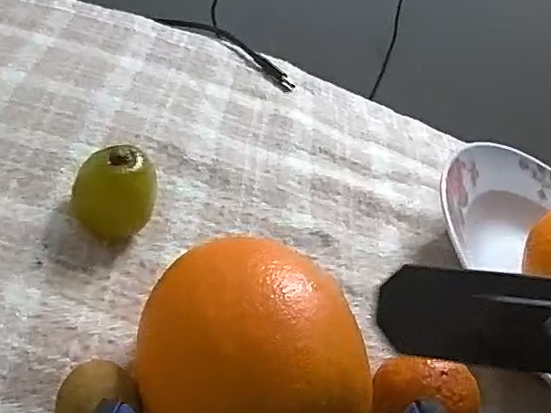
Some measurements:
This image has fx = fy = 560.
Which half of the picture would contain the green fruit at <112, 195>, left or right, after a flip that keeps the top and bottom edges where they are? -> Right
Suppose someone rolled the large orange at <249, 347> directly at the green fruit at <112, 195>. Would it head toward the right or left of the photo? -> Left
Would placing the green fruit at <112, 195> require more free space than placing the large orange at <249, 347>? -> No
